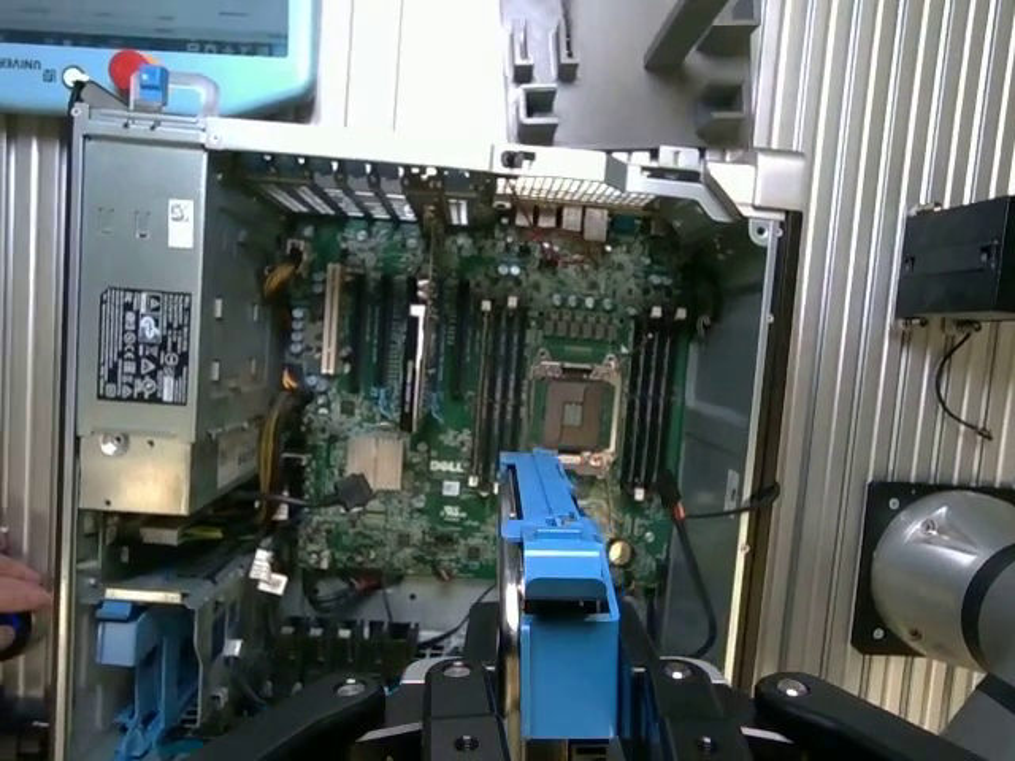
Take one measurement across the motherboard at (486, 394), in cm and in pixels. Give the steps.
True size ~ 29.2 cm
Opposite edges: (480, 578), (493, 225)
Size in the image = sqrt((493 - 480)**2 + (578 - 225)**2) = 353 px
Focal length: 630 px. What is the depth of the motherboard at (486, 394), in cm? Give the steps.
Distance = focal length * true size / size in the image = 630 * 29.2 / 353 = 52.1 cm
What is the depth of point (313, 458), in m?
0.508
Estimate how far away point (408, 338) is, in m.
0.437
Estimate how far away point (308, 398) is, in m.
0.445
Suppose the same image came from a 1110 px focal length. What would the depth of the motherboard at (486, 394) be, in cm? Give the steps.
Distance = focal length * true size / size in the image = 1110 * 29.2 / 353 = 91.8 cm
